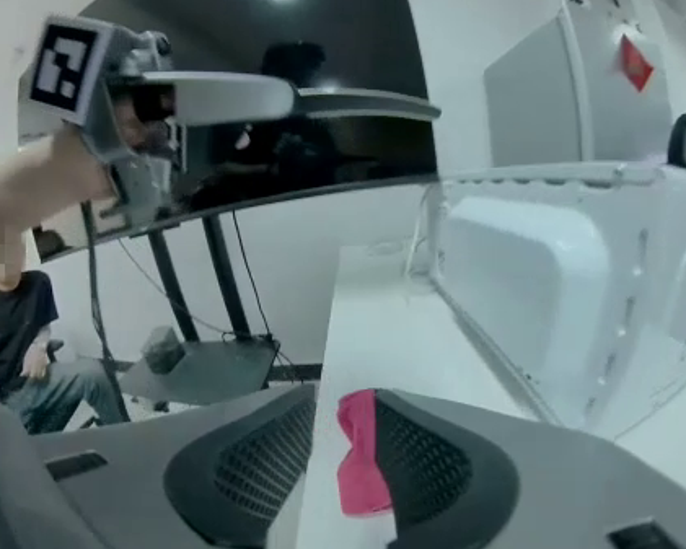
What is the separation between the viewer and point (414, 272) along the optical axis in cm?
67.2

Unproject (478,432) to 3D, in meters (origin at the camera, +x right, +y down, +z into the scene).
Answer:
(0.041, 0.048, 0.062)

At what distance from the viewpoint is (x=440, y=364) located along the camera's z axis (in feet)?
1.094

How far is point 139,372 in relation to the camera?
579 mm

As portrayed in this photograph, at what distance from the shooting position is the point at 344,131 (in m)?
0.379

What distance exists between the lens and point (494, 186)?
0.252 m

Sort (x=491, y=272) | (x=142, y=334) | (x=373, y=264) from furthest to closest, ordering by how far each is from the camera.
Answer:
(x=142, y=334), (x=373, y=264), (x=491, y=272)

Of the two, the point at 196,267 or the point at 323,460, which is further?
the point at 196,267

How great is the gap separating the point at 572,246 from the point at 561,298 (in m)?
0.042

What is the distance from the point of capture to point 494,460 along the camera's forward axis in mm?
49

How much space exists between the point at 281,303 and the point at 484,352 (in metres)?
1.058

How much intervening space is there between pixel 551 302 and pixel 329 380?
0.293 meters

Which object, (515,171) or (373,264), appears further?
(373,264)

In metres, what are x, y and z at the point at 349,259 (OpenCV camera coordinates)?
(0.023, -0.053, 0.891)

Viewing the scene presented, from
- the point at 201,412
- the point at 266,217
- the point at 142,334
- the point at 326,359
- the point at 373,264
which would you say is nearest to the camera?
the point at 201,412

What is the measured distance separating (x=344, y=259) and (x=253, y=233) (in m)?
0.507

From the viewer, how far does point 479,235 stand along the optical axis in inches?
10.43

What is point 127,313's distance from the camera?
1405mm

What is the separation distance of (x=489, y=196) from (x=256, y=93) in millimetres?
272

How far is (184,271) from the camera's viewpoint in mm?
1218

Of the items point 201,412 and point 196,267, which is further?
point 196,267

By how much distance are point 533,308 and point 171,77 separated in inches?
12.82

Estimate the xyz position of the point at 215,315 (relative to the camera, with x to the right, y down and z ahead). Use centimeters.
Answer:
(-72.1, 23.3, 130.4)
